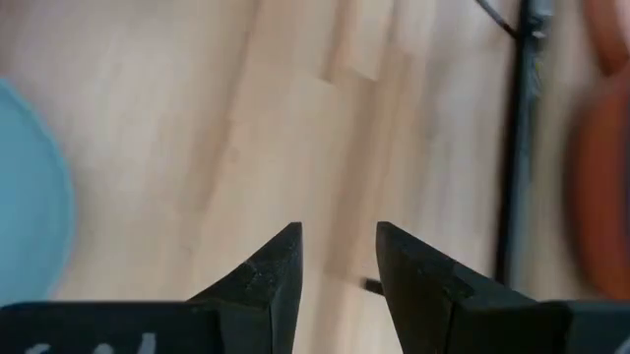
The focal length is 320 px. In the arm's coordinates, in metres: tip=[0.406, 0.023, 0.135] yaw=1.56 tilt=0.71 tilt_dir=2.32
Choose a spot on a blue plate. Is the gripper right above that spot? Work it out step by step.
Blue plate: at (35, 186)
Where the gripper would land: (220, 220)
Offset right in the picture: about -0.106 m
Offset up in the picture: about 0.020 m
Picture right, in the arm's axes = (cos(yaw), sin(yaw)) = (cos(1.56), sin(1.56)) = (0.011, 1.000)
Picture up, in the arm's axes = (-sin(yaw), cos(yaw)) = (-1.000, 0.011)
Move = offset right * picture right + offset up * picture up = -0.106 * (0.011, 1.000) + 0.020 * (-1.000, 0.011) = (-0.021, -0.106) m
New position = tip + move = (0.406, 0.023) + (-0.021, -0.106) = (0.385, -0.083) m
Distance to move = sqrt((-0.021)^2 + (-0.106)^2) = 0.108 m
Lined up (within 0.02 m)? 0.108 >= 0.02, so no
